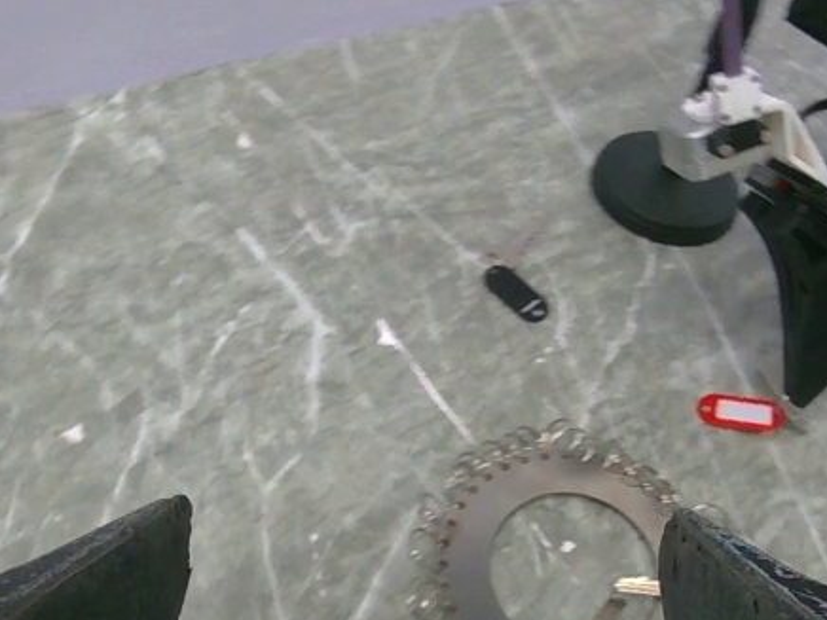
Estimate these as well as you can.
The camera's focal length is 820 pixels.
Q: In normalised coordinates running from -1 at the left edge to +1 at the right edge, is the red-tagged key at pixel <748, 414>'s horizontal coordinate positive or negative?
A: Positive
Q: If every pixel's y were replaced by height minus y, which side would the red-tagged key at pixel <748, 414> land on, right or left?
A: Right
